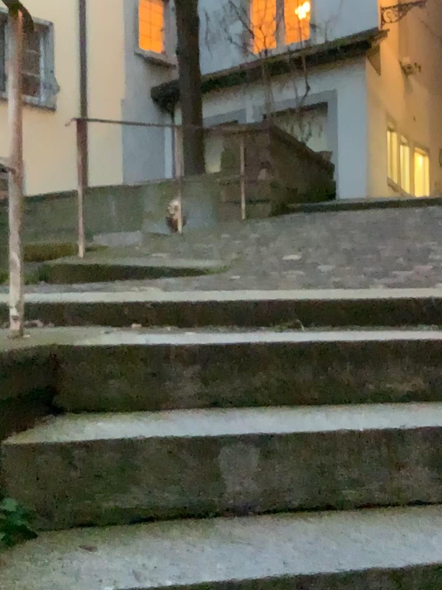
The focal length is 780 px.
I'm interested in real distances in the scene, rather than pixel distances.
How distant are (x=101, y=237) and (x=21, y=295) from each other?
7.27ft

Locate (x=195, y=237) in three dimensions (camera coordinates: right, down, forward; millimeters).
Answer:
(-152, -344, 4643)

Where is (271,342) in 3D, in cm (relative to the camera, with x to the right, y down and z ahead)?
(13, 12, 198)

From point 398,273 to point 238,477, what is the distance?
1790 millimetres

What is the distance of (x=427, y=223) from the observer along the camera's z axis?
4503 mm

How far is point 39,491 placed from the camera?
1.54 meters

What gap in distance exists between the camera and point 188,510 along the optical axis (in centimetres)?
160

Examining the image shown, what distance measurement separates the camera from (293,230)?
4.58m

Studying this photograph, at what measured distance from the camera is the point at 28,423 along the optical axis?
1.66 meters

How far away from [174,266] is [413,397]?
2100 mm

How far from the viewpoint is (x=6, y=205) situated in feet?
6.52

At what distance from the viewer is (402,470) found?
1.70m

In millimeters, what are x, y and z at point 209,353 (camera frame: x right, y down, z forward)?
(-28, 151, 2004)

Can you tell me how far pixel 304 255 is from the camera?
3.90 m

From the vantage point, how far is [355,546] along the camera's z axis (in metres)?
1.41
